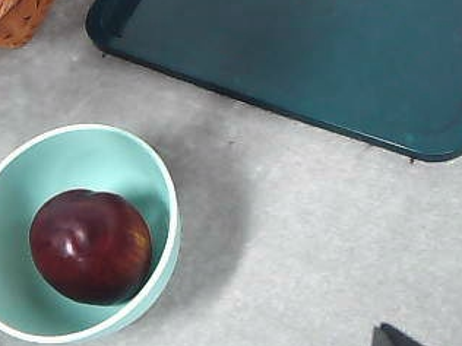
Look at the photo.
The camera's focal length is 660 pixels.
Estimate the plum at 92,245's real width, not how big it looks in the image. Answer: ~6.3cm.
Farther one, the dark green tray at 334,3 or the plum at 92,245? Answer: The dark green tray.
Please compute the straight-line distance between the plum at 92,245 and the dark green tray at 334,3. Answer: ~21.8cm.
